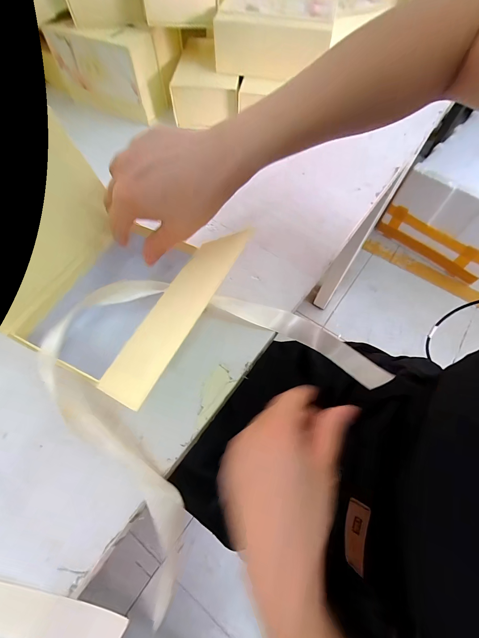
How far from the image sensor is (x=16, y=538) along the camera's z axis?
21.9cm

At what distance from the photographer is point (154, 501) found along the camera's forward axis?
0.22 m

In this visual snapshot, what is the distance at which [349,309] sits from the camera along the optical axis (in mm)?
1179

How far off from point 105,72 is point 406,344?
4.036ft

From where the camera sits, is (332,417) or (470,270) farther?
(470,270)

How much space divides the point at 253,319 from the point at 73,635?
271mm

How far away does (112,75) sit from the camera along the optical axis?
42.8 centimetres

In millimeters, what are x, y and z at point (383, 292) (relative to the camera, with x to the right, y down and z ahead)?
(613, -113, 1195)

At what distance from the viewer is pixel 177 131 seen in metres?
0.21

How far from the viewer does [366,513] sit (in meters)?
0.26

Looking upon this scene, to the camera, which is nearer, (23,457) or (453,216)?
(23,457)

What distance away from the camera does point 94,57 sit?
16.51 inches

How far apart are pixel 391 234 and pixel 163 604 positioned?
1.47 meters

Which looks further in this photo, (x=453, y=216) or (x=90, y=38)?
(x=453, y=216)

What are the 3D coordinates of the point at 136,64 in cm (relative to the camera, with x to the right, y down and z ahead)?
(-15.3, -37.7, 41.5)

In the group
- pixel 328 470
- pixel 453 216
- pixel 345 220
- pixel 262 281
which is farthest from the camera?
pixel 453 216

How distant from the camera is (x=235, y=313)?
29.6 centimetres

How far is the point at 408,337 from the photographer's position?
1144 millimetres

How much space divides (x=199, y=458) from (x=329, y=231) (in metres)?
0.33

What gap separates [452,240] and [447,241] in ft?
0.06

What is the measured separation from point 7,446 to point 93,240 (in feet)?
0.67

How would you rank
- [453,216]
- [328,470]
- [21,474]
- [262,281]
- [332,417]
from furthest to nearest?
1. [453,216]
2. [262,281]
3. [21,474]
4. [332,417]
5. [328,470]

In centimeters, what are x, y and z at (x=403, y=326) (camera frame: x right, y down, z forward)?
(67.3, 3.2, 115.5)
